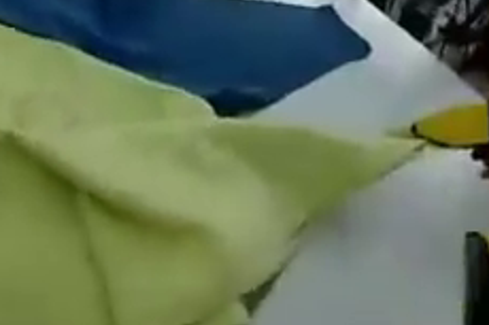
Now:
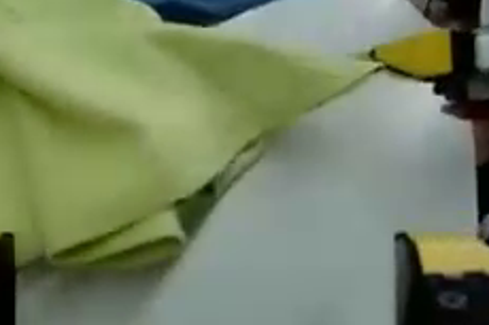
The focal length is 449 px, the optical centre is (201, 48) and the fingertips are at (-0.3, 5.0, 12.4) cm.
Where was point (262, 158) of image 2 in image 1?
[312, 239]
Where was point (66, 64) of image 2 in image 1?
[128, 165]
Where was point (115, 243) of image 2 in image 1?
out of view
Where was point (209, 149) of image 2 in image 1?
[268, 242]
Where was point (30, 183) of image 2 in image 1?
[104, 287]
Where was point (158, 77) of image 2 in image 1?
[214, 173]
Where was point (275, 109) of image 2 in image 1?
[323, 192]
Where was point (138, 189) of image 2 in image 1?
[205, 286]
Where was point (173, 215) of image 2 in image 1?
[239, 306]
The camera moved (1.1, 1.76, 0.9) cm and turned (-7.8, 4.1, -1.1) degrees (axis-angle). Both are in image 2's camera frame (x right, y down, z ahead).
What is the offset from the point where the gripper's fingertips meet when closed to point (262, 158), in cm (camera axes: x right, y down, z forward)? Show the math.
Match in image 1: (312, 239)
Lens distortion: too large to triangulate
Depth by eye ≈ 24.2 cm
Right of the camera ≈ 3.4 cm
Down from the camera ≈ 6.1 cm
From the fingertips = (right, down, depth) - fingertips = (3.4, 6.1, 24.2) - (-0.3, 5.0, 12.4) = (3.7, 1.1, 11.8) cm
Would closing now pinch that exact spot? no
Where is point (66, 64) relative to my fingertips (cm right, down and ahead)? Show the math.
Match in image 1: (128, 165)
Lens distortion: too large to triangulate
Depth by eye ≈ 18.2 cm
Right of the camera = (x - centre x) · depth / focal length = (66 - 201) · 18.2 / 449 = -5.5 cm
Down from the camera = (y - centre y) · depth / focal length = (64 - 48) · 18.2 / 449 = 0.6 cm
From the fingertips = (right, down, depth) - fingertips = (-5.5, 0.6, 18.2) - (-0.3, 5.0, 12.4) = (-5.2, -4.4, 5.8) cm
Would closing now pinch that exact spot? no
